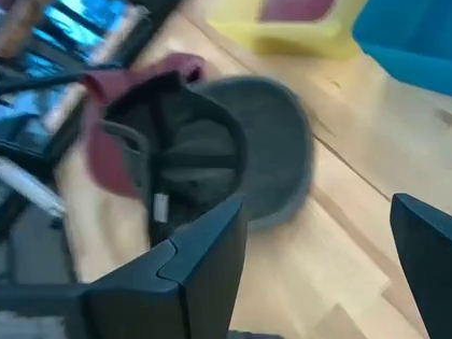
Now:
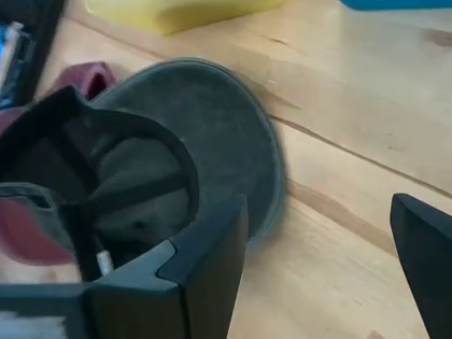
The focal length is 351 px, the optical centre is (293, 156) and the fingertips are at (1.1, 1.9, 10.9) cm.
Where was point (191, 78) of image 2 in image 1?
[266, 91]
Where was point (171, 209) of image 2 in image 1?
[220, 179]
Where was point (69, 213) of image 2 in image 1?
[152, 160]
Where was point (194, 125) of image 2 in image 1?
[257, 124]
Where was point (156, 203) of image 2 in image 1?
[211, 172]
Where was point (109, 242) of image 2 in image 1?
[169, 189]
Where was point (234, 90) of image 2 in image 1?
[293, 109]
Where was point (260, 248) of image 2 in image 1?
[276, 226]
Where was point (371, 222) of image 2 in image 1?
[359, 227]
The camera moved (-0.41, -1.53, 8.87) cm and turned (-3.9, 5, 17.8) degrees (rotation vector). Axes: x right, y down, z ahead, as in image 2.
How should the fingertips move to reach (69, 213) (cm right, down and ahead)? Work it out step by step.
Match in image 1: (152, 160)
Lens distortion: small
With the camera's turn undone = (152, 160) rotated by (3.9, -5, -17.8) degrees = (121, 186)
Shift in x = 121 − 69 = 52 px
Pixels from centre = 121 − 293 = -172 px
Depth = (focal length × move right − pixels from centre × move ahead) / shift = (351 × (-0.41) − (-172) × 8.87) / 52 = (-143.91 − (-1525.64)) / 52 = 1381.73 / 52 = 26.6 cm
Right of the camera ≈ -17.2 cm
Down from the camera ≈ 4.4 cm
Offset = (right, down, depth) − fingertips = (-17.2, 4.4, 26.6) − (1.1, 1.9, 10.9) = (-18.3, 2.5, 15.7) cm
Between the fingers? no
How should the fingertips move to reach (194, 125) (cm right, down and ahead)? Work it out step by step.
Match in image 1: (257, 124)
Lens distortion: small
With the camera's turn undone = (257, 124) rotated by (3.9, -5, -17.8) degrees = (214, 117)
Shift in x = 214 − 194 = 20 px
Pixels from centre = 214 − 293 = -79 px
Depth = (focal length × move right − pixels from centre × move ahead) / shift = (351 × (-0.41) − (-79) × 8.87) / 20 = (-143.91 − (-700.73)) / 20 = 556.82 / 20 = 27.8 cm
Right of the camera = (x − centre x) × depth / focal length = (194 − 293) × 27.8 / 351 = -7.8 cm
Down from the camera = (y − centre y) × depth / focal length = (125 − 156) × 27.8 / 351 = -2.5 cm
Offset = (right, down, depth) − fingertips = (-7.8, -2.5, 27.8) − (1.1, 1.9, 10.9) = (-8.9, -4.4, 16.9) cm
Between the fingers? no
